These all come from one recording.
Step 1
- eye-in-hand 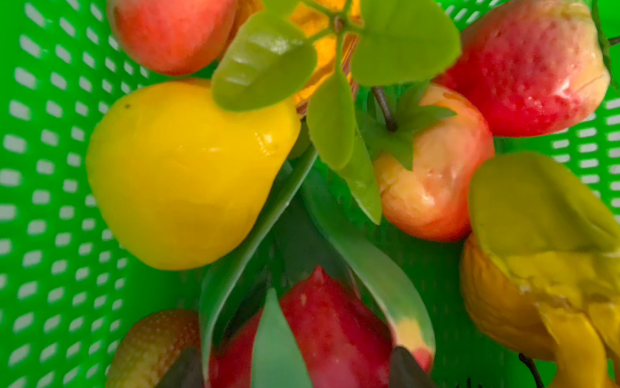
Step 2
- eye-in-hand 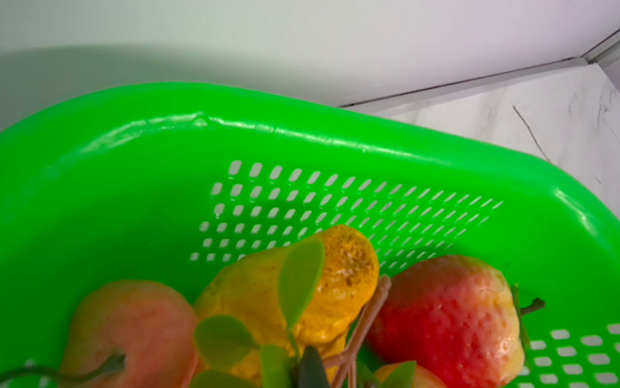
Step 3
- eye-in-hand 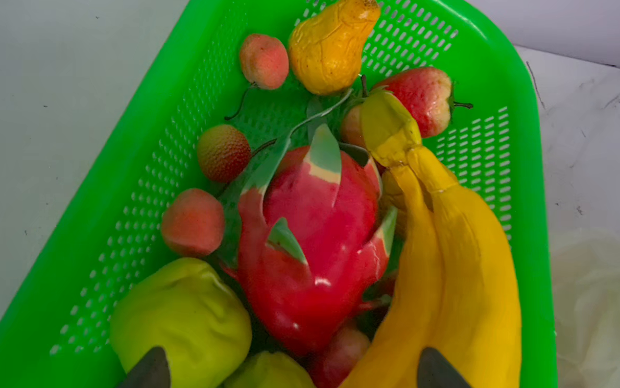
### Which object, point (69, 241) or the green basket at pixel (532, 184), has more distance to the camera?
The green basket at pixel (532, 184)

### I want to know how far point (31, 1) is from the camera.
25.5 centimetres

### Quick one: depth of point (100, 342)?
17.9 centimetres

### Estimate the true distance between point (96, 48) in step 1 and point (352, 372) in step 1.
11.2 centimetres

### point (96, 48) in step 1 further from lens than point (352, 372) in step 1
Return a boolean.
True

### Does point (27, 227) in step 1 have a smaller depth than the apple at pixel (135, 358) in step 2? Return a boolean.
True

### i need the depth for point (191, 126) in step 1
9.7 centimetres

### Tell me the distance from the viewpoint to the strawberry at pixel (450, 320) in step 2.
16.8 centimetres

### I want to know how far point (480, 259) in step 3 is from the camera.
18.8 centimetres

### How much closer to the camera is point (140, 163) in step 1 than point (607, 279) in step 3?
17.2 centimetres

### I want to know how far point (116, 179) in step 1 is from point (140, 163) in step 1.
0.9 centimetres

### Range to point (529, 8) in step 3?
45.7 centimetres

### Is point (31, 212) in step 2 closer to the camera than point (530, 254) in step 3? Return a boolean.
True

